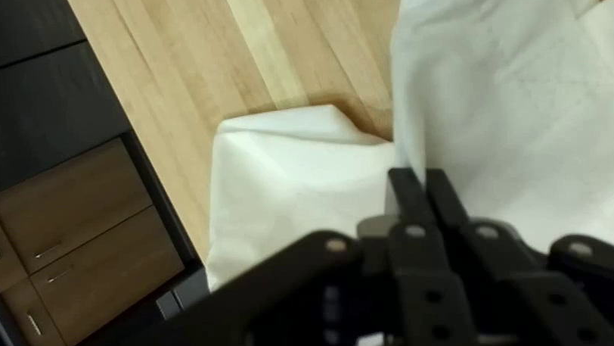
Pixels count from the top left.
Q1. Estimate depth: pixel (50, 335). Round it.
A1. approximately 227 cm

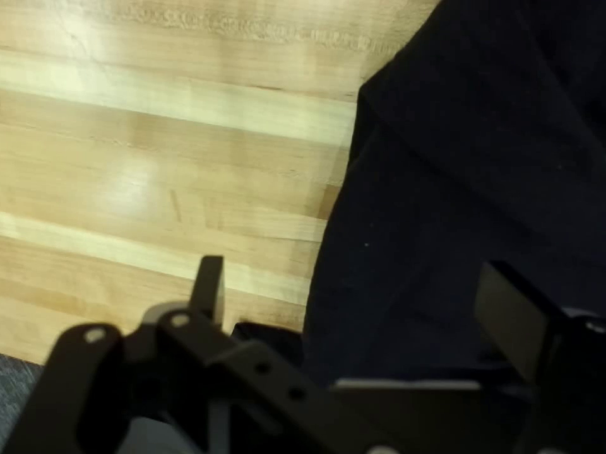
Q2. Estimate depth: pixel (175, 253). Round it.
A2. approximately 34 cm

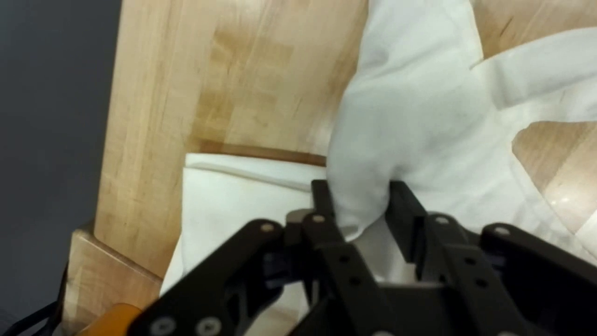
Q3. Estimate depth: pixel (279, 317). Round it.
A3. approximately 27 cm

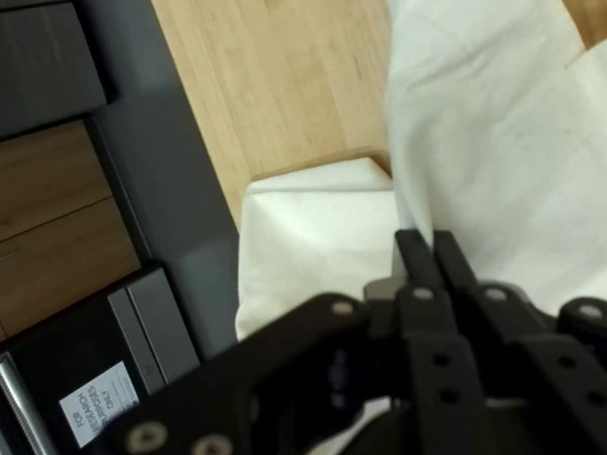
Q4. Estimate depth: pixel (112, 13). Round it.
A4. approximately 207 cm

